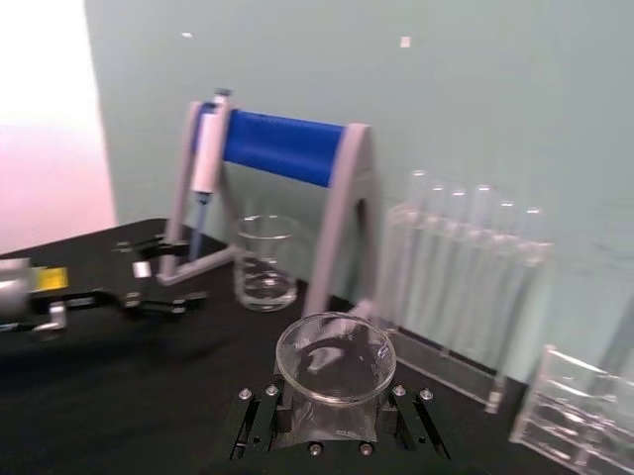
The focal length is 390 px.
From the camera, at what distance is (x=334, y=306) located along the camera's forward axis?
1.900 feet

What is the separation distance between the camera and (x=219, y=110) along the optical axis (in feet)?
1.64

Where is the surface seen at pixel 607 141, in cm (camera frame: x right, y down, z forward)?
(26.0, -8.6, 34.2)

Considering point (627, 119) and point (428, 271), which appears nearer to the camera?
point (627, 119)

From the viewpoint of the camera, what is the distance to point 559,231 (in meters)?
0.39

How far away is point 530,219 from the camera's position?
0.40 metres

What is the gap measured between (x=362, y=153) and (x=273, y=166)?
0.388ft

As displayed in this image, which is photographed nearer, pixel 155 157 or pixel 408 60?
pixel 408 60

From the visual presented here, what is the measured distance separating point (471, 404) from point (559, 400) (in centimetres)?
9.1

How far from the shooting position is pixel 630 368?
14.91 inches

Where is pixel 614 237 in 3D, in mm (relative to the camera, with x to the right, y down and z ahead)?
(279, 0, 359)

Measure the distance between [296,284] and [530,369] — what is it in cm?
34.3

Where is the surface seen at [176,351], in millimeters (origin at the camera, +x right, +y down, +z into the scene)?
(-166, 137, 467)

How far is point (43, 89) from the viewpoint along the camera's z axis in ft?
2.78

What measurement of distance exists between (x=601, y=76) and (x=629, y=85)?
2.2 cm

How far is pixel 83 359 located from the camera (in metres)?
0.45

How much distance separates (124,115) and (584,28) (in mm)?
866

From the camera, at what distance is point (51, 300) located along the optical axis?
0.34m

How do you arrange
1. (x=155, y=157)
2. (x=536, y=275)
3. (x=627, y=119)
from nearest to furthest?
(x=627, y=119) → (x=536, y=275) → (x=155, y=157)

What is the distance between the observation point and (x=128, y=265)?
385mm

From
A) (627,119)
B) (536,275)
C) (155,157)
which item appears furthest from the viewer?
(155,157)

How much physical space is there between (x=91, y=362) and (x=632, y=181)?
0.58 metres

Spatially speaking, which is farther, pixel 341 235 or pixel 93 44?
pixel 93 44
